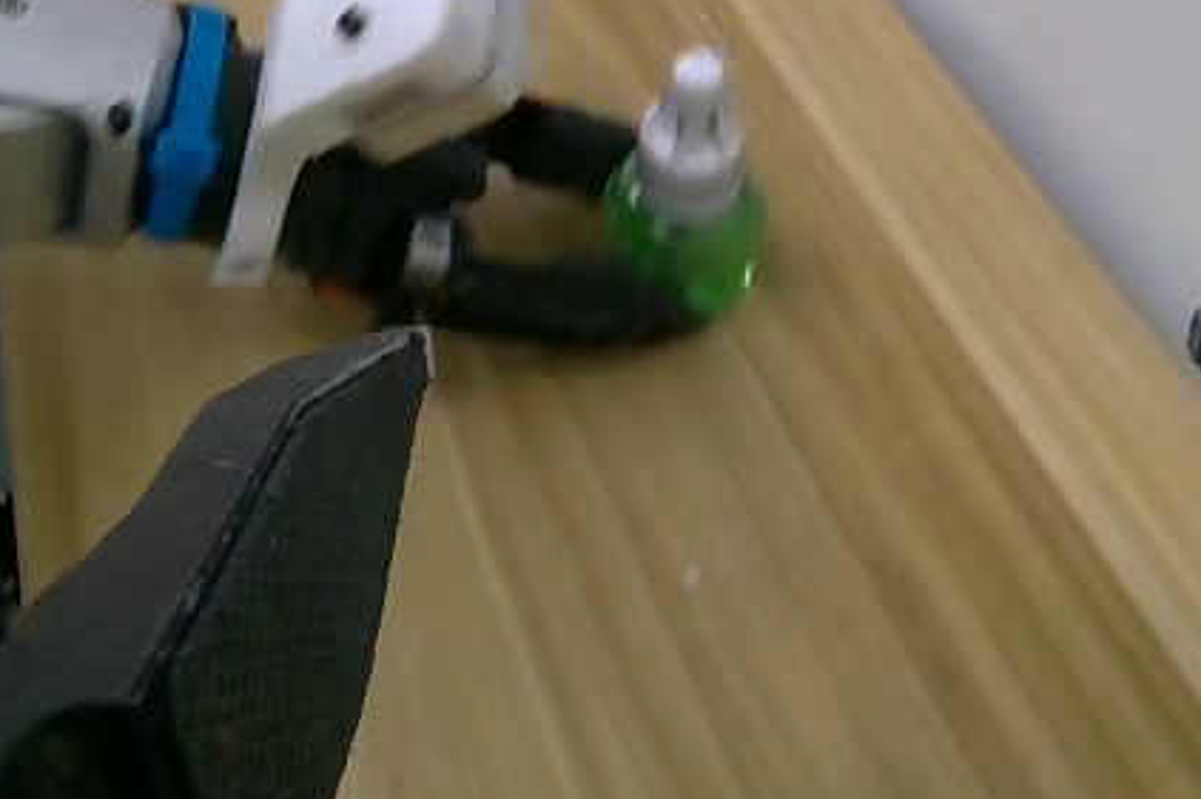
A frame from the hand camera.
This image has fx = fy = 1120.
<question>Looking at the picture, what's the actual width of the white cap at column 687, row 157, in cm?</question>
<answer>To grasp the white cap at column 687, row 157, the gripper must open about 2.7 centimetres.</answer>
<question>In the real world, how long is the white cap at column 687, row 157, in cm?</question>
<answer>Along its longest axis, the white cap at column 687, row 157 measures 4.5 centimetres.</answer>
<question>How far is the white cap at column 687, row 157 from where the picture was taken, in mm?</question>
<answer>From the viewpoint of this photo, the white cap at column 687, row 157 is 286 millimetres away.</answer>
